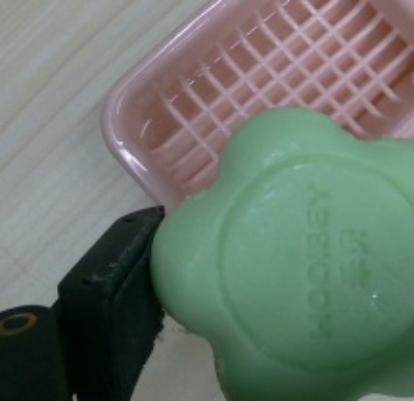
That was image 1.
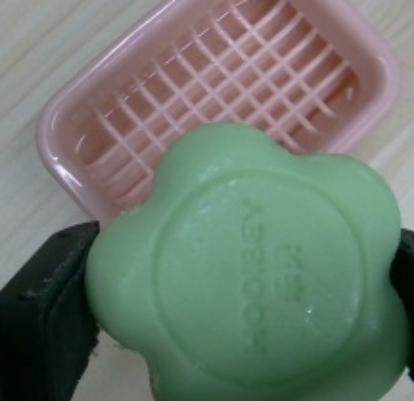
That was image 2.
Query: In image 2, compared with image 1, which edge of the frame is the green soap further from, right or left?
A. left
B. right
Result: B.
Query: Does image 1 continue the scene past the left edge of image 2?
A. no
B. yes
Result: B.
